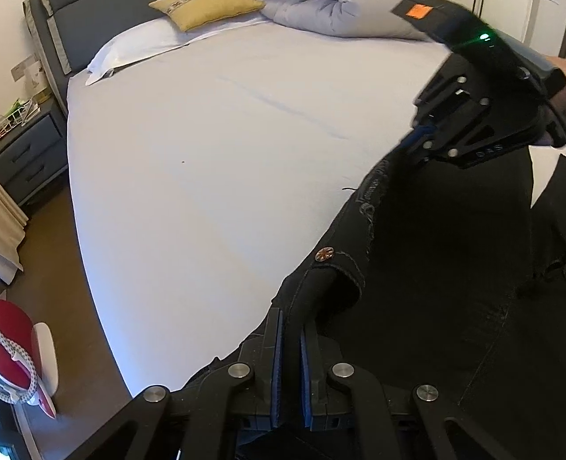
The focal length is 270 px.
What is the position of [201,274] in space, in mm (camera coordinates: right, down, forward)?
(-68, 36, 219)

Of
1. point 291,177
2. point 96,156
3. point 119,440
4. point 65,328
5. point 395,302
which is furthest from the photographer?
point 65,328

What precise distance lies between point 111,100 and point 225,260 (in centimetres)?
58.4

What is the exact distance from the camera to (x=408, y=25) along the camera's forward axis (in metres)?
0.704

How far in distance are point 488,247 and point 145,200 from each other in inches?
13.96

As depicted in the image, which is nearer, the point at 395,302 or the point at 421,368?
the point at 421,368

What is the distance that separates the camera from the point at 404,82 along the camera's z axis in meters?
0.474

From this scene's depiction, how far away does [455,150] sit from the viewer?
0.552 feet

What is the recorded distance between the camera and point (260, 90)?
0.443 meters

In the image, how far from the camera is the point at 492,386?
0.128 meters

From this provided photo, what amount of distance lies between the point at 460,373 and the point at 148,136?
0.471 m

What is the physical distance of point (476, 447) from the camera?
3.8cm

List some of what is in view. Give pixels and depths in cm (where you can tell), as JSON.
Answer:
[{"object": "rolled duvet", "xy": [333, 1]}, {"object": "yellow cushion", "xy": [205, 7]}, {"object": "grey nightstand", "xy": [27, 151]}, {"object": "white bed", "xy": [218, 147], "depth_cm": 33.1}, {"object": "white pillow", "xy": [138, 45], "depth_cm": 76.9}, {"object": "red bag", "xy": [5, 346]}]

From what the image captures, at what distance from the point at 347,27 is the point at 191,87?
55.3cm

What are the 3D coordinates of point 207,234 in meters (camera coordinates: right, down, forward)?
(-0.069, 0.003, 0.245)

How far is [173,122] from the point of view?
0.391 metres

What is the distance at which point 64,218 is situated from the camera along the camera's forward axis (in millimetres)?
965

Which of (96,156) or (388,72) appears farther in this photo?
(388,72)
